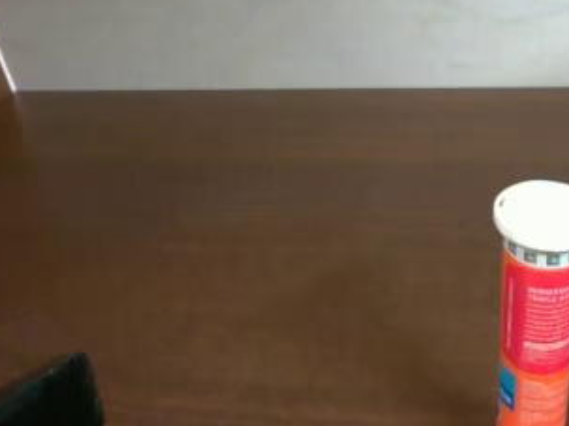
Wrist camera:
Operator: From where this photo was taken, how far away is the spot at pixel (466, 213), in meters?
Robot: 0.420
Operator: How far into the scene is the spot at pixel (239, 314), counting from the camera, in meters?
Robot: 0.377
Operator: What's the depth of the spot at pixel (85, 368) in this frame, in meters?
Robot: 0.101
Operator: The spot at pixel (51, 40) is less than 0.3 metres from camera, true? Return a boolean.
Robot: false
